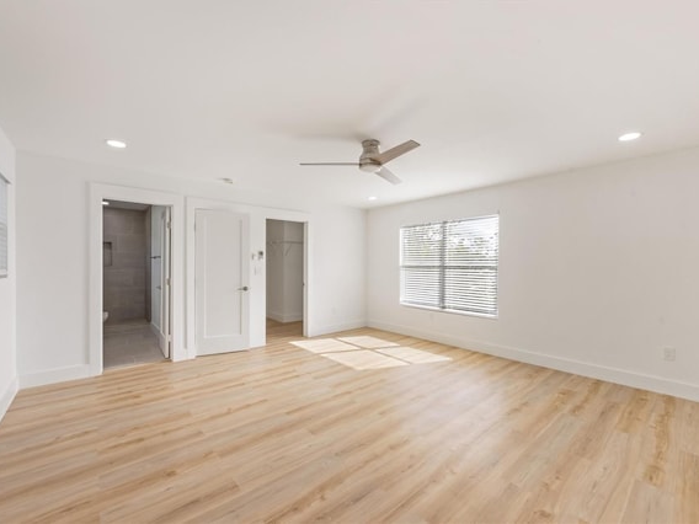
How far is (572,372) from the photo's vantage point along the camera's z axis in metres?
3.81

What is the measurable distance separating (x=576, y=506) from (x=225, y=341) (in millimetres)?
4167

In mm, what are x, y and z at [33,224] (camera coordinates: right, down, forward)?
(-3160, -378, 3492)

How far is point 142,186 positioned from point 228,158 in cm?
137

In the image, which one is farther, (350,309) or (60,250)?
(350,309)

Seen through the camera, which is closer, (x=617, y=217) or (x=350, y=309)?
(x=617, y=217)

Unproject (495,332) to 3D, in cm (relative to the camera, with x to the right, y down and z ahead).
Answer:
(202, 98, 458)

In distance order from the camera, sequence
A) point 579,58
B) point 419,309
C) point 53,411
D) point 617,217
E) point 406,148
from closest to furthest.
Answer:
point 579,58
point 406,148
point 53,411
point 617,217
point 419,309

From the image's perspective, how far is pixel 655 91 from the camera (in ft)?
6.84

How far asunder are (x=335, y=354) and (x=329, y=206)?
105 inches

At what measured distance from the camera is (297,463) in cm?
216

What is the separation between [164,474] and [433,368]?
2.91 metres

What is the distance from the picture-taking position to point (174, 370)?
157 inches

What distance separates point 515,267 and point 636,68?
2.84 metres

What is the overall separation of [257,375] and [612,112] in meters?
4.03

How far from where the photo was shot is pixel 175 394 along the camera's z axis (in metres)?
3.30

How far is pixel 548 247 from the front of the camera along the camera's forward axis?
4055 mm

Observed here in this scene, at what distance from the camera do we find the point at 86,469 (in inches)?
83.8

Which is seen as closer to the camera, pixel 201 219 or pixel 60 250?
pixel 60 250

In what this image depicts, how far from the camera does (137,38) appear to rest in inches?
66.5

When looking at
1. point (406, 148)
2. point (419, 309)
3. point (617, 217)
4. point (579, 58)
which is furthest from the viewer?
point (419, 309)

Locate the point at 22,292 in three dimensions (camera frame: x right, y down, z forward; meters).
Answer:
(-3.22, 0.30, 3.44)

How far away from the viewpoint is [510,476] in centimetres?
199
